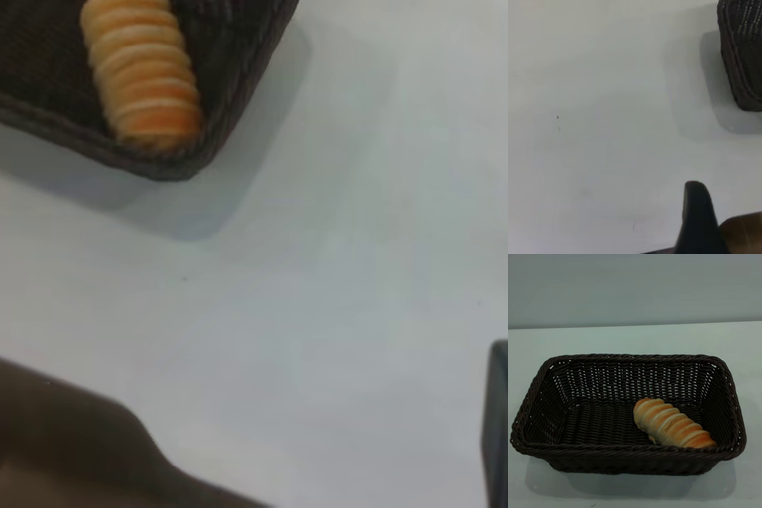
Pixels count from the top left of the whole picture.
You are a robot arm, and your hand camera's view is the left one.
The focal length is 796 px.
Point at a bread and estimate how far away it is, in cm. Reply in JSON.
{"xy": [139, 62], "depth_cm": 50.5}
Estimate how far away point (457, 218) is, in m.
0.538
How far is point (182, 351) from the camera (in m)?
0.493
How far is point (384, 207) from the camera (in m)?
0.539
